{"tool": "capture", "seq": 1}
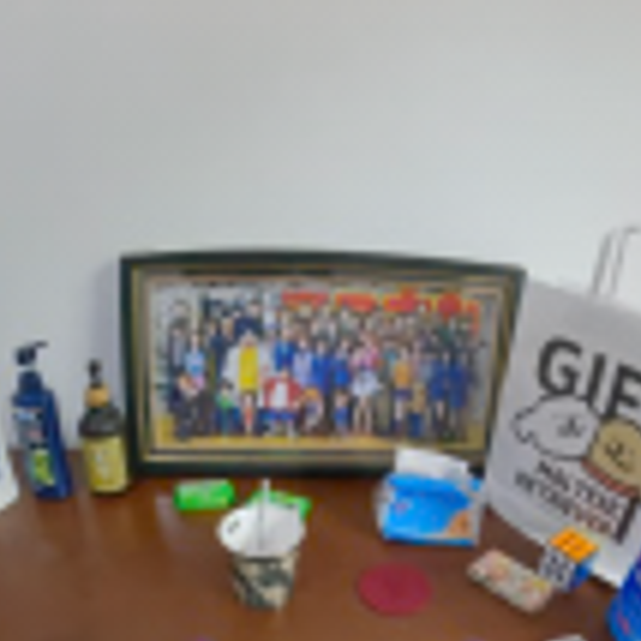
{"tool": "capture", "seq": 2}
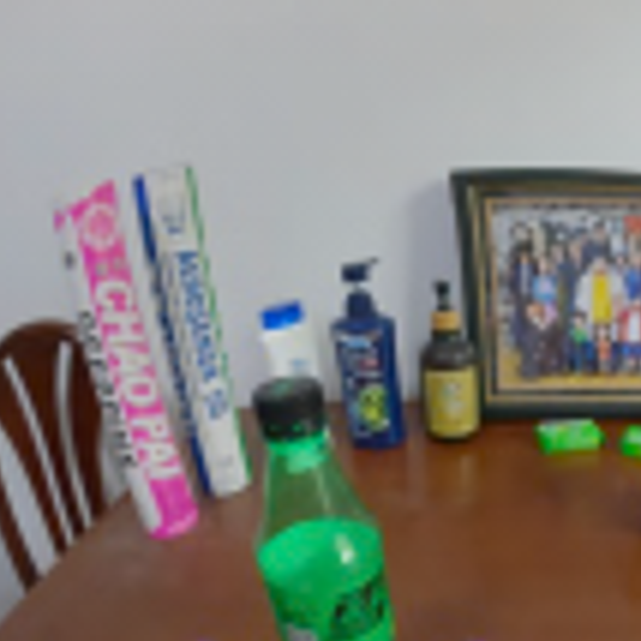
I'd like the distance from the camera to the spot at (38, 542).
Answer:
about 97.2 centimeters
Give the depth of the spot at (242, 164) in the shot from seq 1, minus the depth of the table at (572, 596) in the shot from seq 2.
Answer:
42.8 centimeters
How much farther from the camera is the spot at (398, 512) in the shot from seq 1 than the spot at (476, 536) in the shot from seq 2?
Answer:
19.0 centimeters
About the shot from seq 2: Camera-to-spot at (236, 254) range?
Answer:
about 84.4 centimeters
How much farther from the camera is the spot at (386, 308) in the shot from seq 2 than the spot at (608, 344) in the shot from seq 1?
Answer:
23.1 centimeters
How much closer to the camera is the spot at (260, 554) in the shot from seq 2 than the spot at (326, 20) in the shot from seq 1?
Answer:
50.5 centimeters
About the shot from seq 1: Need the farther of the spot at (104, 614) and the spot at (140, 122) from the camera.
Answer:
the spot at (140, 122)
